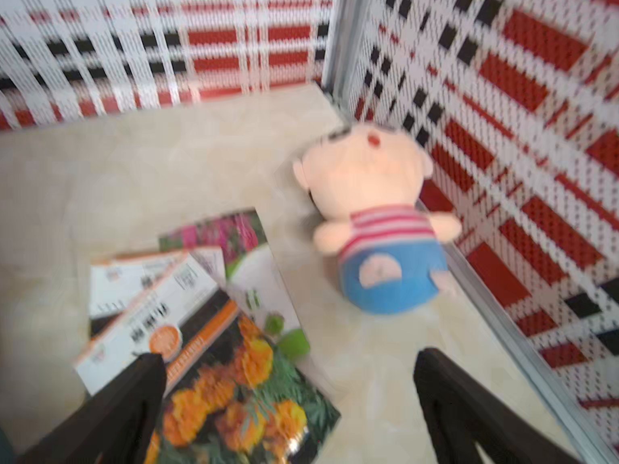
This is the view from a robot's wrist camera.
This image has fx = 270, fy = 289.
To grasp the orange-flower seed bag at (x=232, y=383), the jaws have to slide left.
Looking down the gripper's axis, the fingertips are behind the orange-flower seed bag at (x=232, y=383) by 7.1 centimeters.
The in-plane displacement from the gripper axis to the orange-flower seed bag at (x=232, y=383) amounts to 4.2 centimeters to the left and 11.0 centimeters down.
